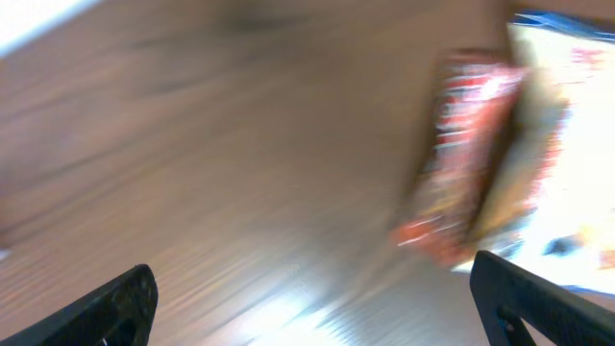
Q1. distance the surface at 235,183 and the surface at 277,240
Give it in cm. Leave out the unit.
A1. 6.4

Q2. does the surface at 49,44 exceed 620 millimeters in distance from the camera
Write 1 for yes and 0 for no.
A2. 0

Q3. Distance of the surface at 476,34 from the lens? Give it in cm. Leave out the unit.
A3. 28.4

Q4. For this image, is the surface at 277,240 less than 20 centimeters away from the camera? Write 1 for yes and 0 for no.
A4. 0

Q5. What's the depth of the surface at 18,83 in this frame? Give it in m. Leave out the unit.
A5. 0.274

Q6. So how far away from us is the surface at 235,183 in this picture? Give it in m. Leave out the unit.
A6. 0.279

